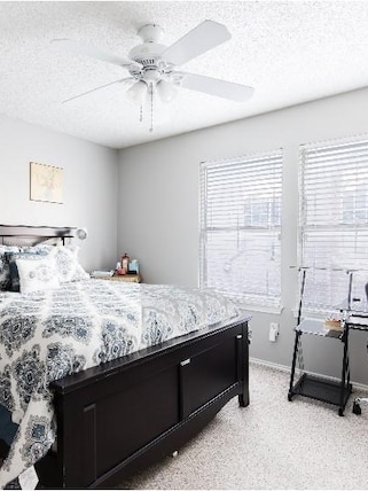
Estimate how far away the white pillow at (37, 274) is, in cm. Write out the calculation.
Edge pixels: (18, 276), (57, 270)
True size ~ 31.1 cm
Size in pixels = sqrt((57 - 18)**2 + (276 - 270)**2) = 39 px
Focal length ~ 360 px
Depth = focal length * true size / size in pixels = 360 * 31.1 / 39 = 287.1 cm
